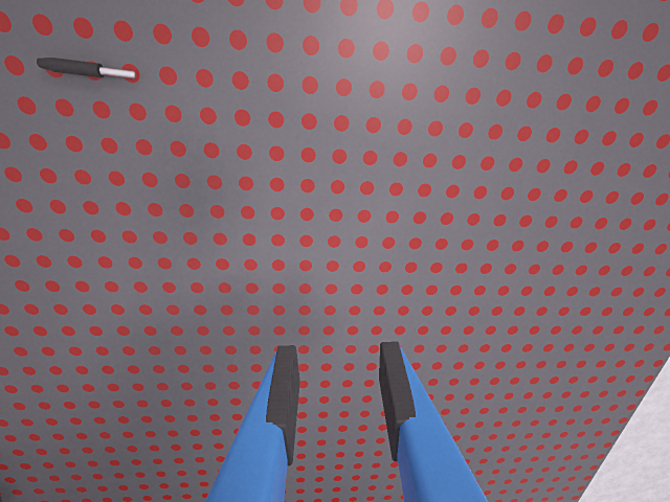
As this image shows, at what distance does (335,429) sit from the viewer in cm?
32.8

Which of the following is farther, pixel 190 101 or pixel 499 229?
pixel 499 229

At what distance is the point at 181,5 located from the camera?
17.6cm

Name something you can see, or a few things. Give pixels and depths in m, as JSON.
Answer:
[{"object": "plug", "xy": [82, 68], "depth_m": 0.179}]

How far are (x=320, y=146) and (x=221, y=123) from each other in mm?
61

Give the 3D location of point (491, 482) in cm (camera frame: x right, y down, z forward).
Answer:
(18.2, 26.9, 38.8)

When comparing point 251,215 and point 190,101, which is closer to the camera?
point 190,101

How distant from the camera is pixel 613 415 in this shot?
1.155 ft

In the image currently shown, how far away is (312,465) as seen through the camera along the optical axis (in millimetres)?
350

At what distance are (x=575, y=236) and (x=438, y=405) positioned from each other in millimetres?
194

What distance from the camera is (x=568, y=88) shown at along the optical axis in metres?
0.209

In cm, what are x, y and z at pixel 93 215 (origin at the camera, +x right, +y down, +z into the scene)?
(-15.9, -2.3, 22.0)

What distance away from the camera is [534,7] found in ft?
0.619

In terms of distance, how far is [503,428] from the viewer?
34.7 cm

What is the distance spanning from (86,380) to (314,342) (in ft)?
0.632

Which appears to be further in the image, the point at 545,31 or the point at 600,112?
the point at 600,112

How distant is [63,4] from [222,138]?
97 millimetres

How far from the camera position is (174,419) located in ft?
1.005
